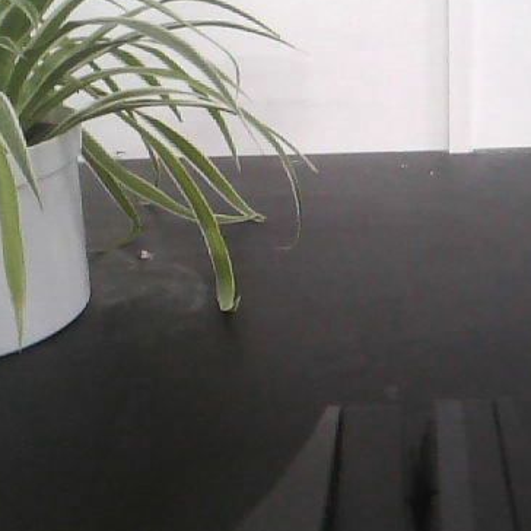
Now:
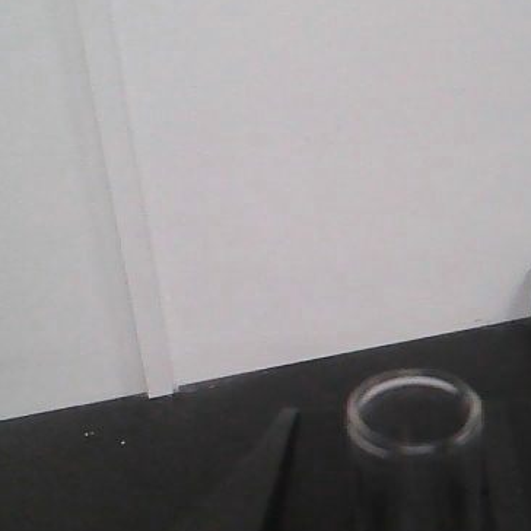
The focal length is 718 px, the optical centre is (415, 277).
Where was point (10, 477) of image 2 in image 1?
[347, 182]
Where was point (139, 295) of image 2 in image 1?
[453, 58]
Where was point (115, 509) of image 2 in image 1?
[428, 206]
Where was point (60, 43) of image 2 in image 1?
out of view
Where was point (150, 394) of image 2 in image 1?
[451, 150]
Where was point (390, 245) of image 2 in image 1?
out of view
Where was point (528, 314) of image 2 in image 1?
out of view
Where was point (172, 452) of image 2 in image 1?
[470, 184]
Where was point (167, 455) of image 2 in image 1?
[465, 184]
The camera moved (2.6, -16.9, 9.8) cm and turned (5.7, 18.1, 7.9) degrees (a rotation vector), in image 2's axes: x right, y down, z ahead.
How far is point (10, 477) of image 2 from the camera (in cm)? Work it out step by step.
Same point in image 1: (347, 182)
Lens distortion: small
Without the rotation = (347, 182) rotated by (-5.7, -18.1, -7.9) degrees = (96, 277)
Shift in y = 277 − 477 = -200 px
Pixels from centre = 277 − 277 = 0 px
Depth = (focal length × move down − pixels from centre × move ahead) / shift = (718 × (-16.9) − 0 × 9.8) / (-200) = (-12134.2 − 0) / (-200) = -12134.2 / (-200) = 60.7 cm
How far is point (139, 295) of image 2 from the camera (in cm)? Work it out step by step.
Same point in image 1: (453, 58)
Lens distortion: small
Without the rotation = (453, 58) rotated by (-5.7, -18.1, -7.9) degrees = (198, 140)
Shift in y = 140 − 295 = -155 px
Pixels from centre = 140 − 277 = -137 px
Depth = (focal length × move down − pixels from centre × move ahead) / shift = (718 × (-16.9) − (-137) × 9.8) / (-155) = (-12134.2 − (-1342.6)) / (-155) = -10791.6 / (-155) = 69.6 cm
